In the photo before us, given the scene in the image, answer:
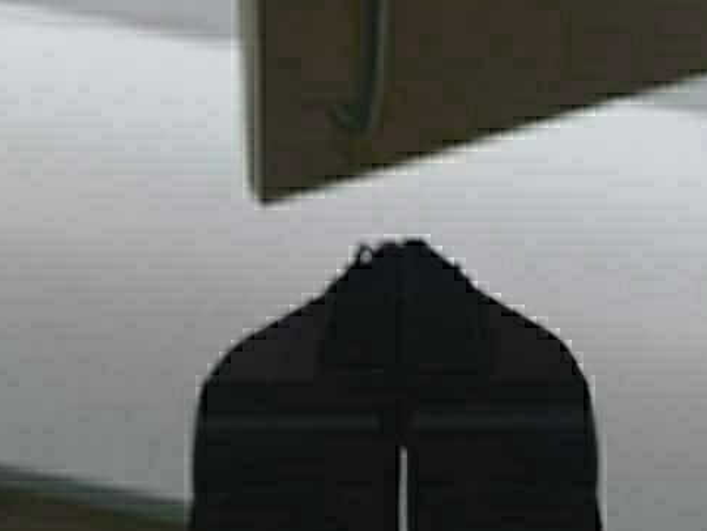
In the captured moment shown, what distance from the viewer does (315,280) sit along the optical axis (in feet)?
2.502

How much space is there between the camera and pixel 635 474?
65.4 cm

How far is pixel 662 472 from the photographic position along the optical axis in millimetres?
656

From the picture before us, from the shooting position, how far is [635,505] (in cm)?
63.8

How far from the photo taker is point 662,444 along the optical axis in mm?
672

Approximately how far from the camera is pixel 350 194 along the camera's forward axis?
32.86 inches

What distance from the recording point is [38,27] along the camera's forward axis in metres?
0.979

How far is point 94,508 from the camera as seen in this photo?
623 millimetres
